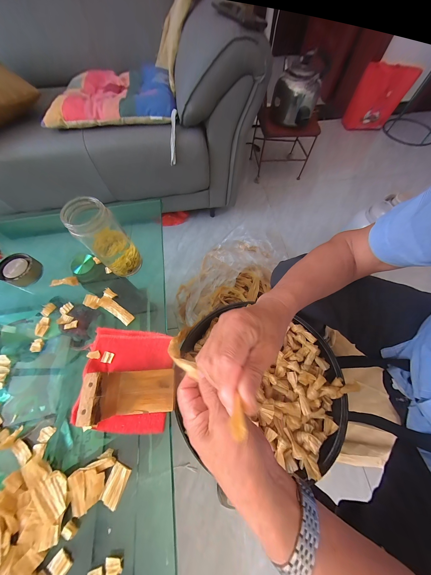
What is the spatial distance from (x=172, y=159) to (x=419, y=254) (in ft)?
2.303

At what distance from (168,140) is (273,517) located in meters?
0.825

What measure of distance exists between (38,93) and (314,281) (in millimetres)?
952

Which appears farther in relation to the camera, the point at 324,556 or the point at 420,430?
the point at 420,430

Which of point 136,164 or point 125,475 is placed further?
point 136,164

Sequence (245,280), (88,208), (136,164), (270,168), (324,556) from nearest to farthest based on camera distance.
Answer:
(324,556) → (88,208) → (136,164) → (245,280) → (270,168)

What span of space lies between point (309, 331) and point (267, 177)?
3.811ft

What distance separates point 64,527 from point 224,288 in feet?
2.116

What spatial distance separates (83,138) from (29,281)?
0.501 metres

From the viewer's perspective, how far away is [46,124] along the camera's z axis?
0.545 meters

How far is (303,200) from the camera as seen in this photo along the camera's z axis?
44.95 inches

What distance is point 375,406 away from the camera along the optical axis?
64.7cm

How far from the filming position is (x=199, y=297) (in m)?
0.759

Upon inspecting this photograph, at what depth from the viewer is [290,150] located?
1382 millimetres

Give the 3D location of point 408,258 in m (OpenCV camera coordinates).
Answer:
(0.251, -0.038, 0.237)

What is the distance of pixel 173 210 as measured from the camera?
896 mm

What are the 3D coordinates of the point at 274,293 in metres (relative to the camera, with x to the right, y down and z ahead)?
(0.081, 0.008, 0.249)

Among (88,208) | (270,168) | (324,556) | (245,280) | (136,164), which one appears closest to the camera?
(324,556)

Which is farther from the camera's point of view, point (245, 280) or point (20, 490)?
point (245, 280)

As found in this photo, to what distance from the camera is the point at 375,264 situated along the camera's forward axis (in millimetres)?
295

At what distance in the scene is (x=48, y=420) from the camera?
51.7 centimetres

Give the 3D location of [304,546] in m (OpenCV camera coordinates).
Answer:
(0.072, 0.212, 0.149)

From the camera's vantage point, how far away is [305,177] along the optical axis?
1.232m
